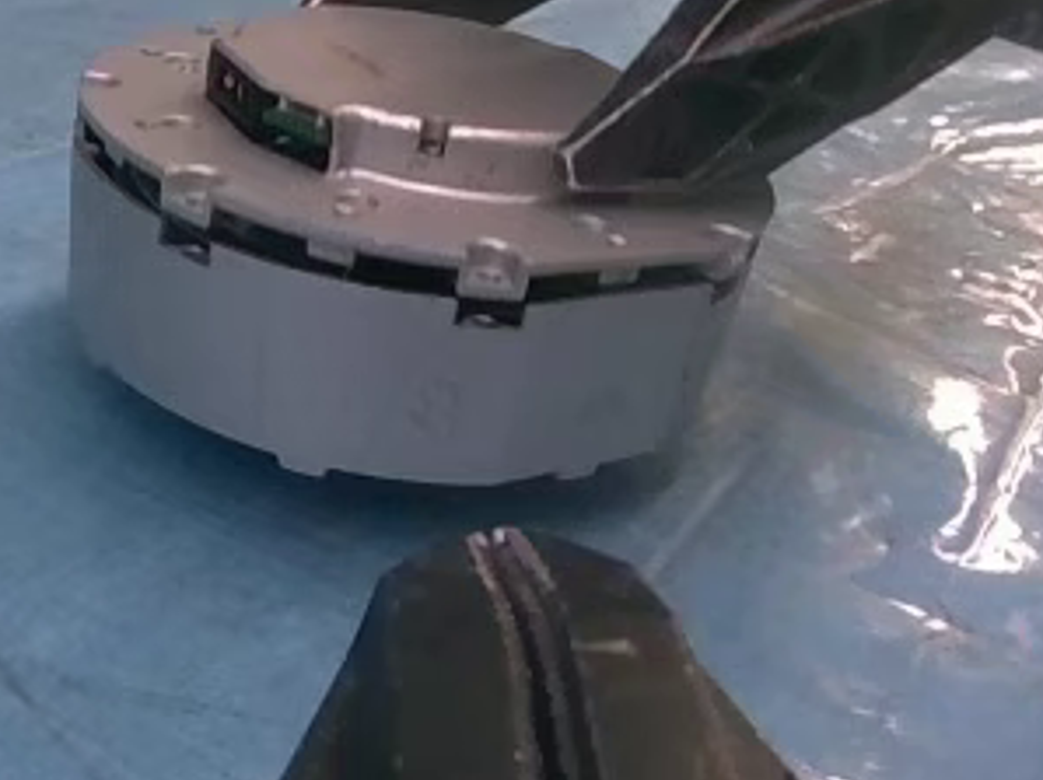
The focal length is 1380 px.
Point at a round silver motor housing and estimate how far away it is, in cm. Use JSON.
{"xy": [341, 264], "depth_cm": 14.8}
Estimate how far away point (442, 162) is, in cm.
15.6
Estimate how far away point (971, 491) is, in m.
0.21
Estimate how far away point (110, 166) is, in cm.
16.3
